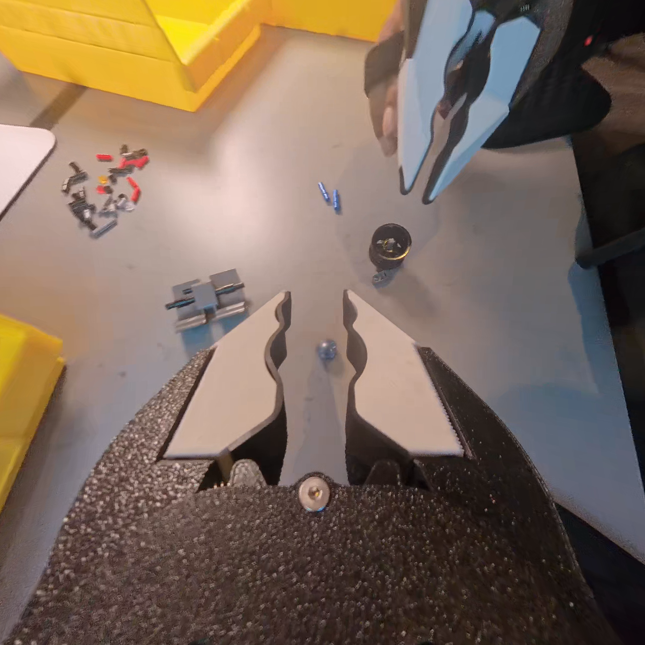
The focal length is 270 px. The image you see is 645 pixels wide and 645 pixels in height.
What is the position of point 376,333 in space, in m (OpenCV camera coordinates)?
(0.020, 0.004, 0.103)

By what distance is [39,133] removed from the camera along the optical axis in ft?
0.996

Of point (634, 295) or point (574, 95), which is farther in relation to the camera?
point (574, 95)

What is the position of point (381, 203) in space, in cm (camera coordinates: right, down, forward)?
(5.8, -11.8, 26.8)

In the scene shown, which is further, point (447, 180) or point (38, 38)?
point (38, 38)

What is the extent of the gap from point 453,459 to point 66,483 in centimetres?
23.9

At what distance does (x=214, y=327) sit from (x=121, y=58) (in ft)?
1.041

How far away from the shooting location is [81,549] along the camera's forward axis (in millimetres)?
48

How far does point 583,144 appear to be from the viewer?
1.027 ft

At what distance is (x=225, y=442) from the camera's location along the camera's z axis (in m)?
0.065

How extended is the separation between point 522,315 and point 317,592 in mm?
247

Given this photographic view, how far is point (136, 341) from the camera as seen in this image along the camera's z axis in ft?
0.703

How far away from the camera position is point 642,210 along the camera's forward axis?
20.1 cm

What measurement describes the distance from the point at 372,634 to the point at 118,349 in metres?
0.242

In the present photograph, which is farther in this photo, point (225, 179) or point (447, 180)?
point (225, 179)

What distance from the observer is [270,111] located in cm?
32.4

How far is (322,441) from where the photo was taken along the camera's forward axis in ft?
0.610

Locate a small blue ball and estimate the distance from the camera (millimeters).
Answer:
(327,349), 207 millimeters
